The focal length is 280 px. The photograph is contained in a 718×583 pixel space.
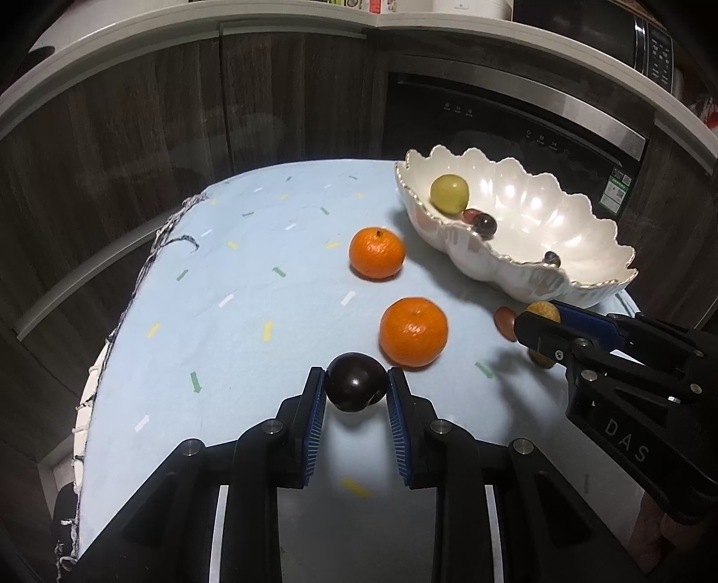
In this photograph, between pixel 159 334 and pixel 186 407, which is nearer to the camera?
pixel 186 407

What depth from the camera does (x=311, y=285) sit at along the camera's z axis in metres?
0.22

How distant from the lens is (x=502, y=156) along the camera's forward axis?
17.51 inches

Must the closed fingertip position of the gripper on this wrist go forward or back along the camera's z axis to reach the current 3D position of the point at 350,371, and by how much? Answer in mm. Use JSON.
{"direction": "back", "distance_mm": 20}

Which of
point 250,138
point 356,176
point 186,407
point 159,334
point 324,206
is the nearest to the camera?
point 186,407

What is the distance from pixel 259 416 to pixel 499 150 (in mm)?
605

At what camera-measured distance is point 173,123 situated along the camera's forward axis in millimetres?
312

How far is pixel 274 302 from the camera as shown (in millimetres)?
205

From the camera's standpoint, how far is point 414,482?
61mm

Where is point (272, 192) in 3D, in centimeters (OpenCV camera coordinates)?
(-10.8, -15.1, 33.5)

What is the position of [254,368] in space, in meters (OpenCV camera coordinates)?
(-0.063, 0.041, 0.166)

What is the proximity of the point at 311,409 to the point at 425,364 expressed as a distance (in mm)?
100

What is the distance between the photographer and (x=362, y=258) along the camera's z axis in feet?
0.70

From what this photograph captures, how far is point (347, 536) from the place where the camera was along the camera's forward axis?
10.1cm

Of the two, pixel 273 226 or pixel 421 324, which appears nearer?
pixel 421 324

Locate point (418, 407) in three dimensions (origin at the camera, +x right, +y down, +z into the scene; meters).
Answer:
(0.022, 0.034, 0.086)

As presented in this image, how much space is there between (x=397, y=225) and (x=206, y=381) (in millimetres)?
239

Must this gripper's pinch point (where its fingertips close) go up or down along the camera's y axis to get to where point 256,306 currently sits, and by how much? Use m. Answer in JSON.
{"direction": "up", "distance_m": 0.034}

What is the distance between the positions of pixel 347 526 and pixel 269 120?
0.61 m

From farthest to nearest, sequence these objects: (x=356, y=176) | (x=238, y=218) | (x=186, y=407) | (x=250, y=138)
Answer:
(x=250, y=138)
(x=356, y=176)
(x=238, y=218)
(x=186, y=407)

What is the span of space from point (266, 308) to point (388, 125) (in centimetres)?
63.3

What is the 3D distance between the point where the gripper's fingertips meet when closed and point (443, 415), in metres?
0.07

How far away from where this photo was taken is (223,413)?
143 mm

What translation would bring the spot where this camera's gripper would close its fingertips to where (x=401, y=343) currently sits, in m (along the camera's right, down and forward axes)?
(0.029, -0.013, 0.027)

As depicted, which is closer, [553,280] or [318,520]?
[318,520]

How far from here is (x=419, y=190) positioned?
289mm

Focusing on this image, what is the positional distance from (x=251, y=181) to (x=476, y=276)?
340 mm
